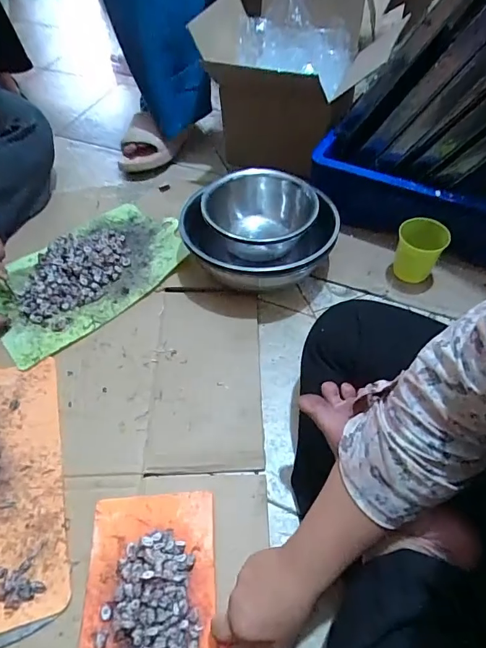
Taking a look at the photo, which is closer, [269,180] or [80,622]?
[80,622]

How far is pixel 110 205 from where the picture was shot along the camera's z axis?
937 mm

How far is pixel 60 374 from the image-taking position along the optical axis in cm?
64.8

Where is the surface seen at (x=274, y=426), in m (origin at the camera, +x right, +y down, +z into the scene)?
(0.044, 0.145, 0.602)

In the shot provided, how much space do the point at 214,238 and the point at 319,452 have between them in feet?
1.22

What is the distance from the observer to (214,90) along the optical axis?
3.683ft

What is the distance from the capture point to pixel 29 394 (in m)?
0.63

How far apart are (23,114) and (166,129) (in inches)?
15.36

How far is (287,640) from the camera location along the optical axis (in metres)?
0.40

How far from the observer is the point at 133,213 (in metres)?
0.87

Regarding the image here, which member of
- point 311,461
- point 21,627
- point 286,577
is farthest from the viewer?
point 311,461

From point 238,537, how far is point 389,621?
0.20m

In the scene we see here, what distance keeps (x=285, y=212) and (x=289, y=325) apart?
0.22 metres

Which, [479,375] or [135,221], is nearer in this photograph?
[479,375]

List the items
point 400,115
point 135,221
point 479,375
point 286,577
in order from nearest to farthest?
point 479,375 → point 286,577 → point 400,115 → point 135,221

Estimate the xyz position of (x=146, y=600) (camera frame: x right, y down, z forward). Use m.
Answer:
(-0.101, 0.291, 0.448)

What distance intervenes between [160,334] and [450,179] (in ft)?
1.74

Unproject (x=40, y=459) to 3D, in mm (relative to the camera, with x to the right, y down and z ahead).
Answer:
(-272, 182, 572)

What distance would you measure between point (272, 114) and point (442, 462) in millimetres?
702

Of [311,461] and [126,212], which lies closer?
[311,461]

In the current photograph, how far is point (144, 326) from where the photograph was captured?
2.318 feet

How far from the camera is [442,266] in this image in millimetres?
727

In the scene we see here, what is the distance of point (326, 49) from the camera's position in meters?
0.89
